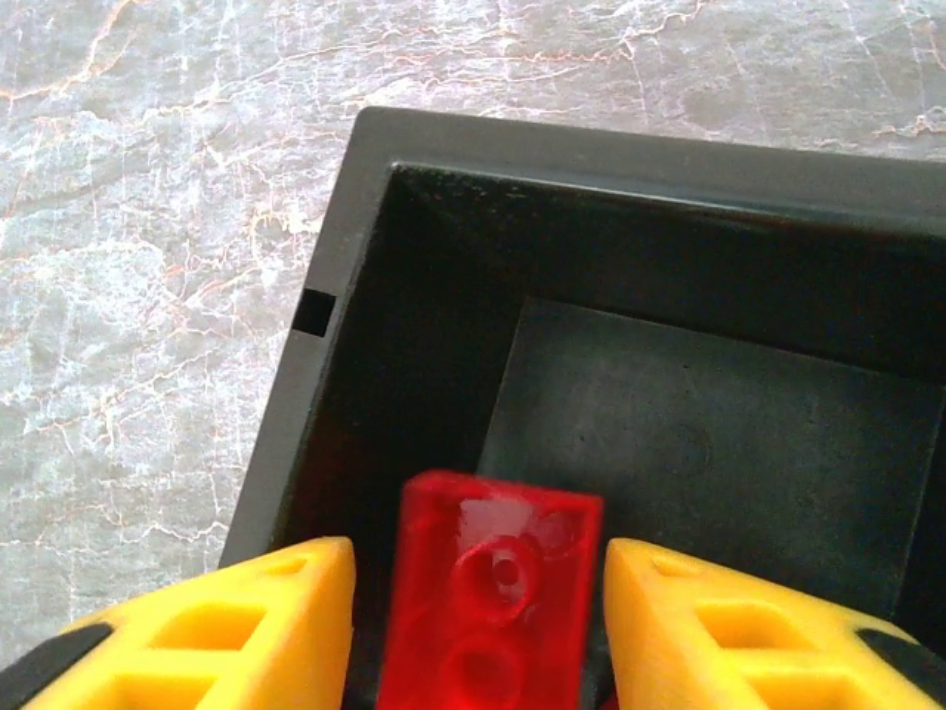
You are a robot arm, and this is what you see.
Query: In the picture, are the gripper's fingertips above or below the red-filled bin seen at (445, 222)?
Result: below
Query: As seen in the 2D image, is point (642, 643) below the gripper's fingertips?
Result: yes
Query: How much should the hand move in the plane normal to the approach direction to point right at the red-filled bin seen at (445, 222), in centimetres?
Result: 1 to the left, 5 up
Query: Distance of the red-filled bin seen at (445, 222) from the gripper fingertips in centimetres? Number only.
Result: 6
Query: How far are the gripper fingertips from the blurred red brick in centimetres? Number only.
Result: 1
